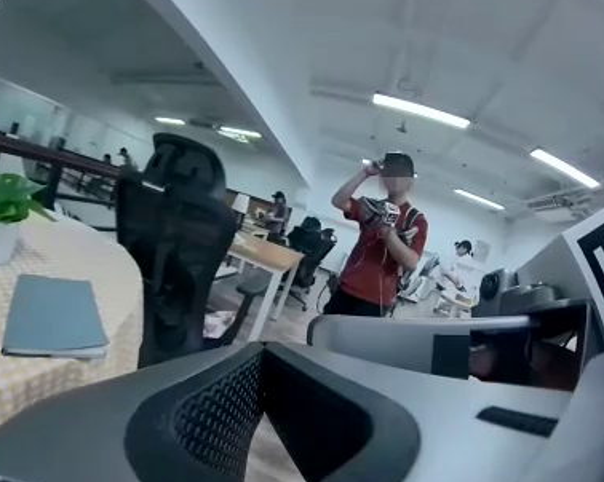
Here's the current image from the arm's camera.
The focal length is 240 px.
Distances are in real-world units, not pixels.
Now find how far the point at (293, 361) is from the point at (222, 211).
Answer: The Euclidean distance from the point at (222, 211) to the point at (293, 361) measures 0.57 m.
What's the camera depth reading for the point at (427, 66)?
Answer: In this image, the depth of the point at (427, 66) is roughly 2.64 m.
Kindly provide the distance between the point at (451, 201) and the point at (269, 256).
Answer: Measured in 3D, the distance from the point at (451, 201) to the point at (269, 256) is 5.60 m.
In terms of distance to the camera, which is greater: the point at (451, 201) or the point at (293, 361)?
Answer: Between the point at (293, 361) and the point at (451, 201), the one that lies farther from the camera is the point at (451, 201).
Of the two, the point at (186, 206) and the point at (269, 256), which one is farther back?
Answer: Between the point at (186, 206) and the point at (269, 256), the one lying at greater depth is the point at (269, 256).
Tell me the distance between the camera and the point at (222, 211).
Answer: The depth of the point at (222, 211) is 0.60 m.
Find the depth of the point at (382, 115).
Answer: The point at (382, 115) is at a depth of 3.92 m.
